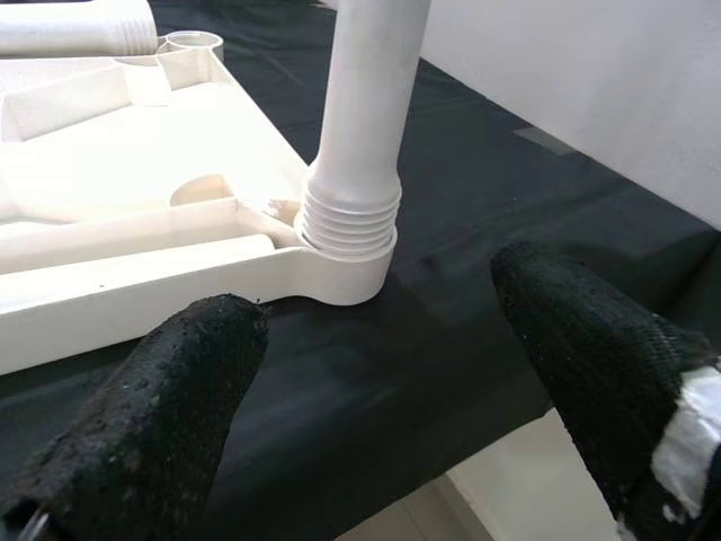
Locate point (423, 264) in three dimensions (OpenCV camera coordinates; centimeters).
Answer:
(3.5, -0.3, 26.9)

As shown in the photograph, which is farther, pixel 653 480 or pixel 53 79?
pixel 53 79

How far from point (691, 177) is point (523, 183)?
0.457ft

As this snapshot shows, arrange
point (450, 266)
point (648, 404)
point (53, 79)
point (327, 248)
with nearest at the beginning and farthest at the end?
1. point (648, 404)
2. point (327, 248)
3. point (450, 266)
4. point (53, 79)

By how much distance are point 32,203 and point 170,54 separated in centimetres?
20.0

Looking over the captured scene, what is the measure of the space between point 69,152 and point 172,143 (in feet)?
0.211

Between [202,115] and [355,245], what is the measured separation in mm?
208

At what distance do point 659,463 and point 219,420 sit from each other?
0.219 ft

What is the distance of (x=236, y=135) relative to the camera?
1.102 feet

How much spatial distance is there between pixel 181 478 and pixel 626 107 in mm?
453

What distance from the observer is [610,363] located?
6.6 cm

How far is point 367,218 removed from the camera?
0.216 meters

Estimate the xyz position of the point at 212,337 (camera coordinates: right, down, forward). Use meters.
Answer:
(-0.026, 0.011, 0.078)

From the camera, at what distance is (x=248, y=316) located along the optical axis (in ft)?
0.309

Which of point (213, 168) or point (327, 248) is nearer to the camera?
point (327, 248)

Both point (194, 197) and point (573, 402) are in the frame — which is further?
point (194, 197)

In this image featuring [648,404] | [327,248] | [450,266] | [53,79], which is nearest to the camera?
[648,404]

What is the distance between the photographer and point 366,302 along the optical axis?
240 mm

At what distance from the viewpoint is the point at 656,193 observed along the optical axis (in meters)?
0.388

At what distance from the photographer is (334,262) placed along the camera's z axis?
0.721 feet

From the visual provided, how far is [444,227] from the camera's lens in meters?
0.301

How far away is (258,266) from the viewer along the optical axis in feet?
0.693

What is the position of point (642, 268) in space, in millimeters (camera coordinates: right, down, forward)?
(189, -1, 308)
